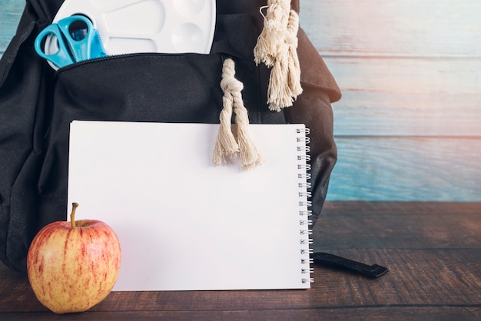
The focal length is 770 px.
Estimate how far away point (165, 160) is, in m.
0.681
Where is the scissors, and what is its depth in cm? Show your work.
Pixel: (70, 41)
Edges: (34, 44), (100, 38)
Span in the image = √((100 − 34)² + (44 − 38)²) = 66 px
Physical span ≈ 6.1 cm
Distance = focal length × physical span ÷ span in the image = 770 × 6.1 ÷ 66 = 71.2 cm
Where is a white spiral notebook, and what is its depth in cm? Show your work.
Pixel: (195, 206)
Edges: (71, 169), (310, 240)
Span in the image = √((310 − 71)² + (240 − 169)²) = 249 px
Physical span ≈ 22.1 cm
Distance = focal length × physical span ÷ span in the image = 770 × 22.1 ÷ 249 = 68.3 cm
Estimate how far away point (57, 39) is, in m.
0.718
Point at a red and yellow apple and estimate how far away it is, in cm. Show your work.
Pixel: (74, 263)
Edges: (44, 305), (103, 222)
Span in the image = √((103 − 44)² + (305 − 222)²) = 102 px
Physical span ≈ 8.1 cm
Distance = focal length × physical span ÷ span in the image = 770 × 8.1 ÷ 102 = 61.1 cm
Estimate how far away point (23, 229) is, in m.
0.698
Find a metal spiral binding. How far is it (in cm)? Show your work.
Pixel: (304, 203)
Edges: (303, 130), (307, 282)
Span in the image = √((307 − 303)² + (282 − 130)²) = 152 px
Physical span ≈ 13.7 cm
Distance = focal length × physical span ÷ span in the image = 770 × 13.7 ÷ 152 = 69.4 cm
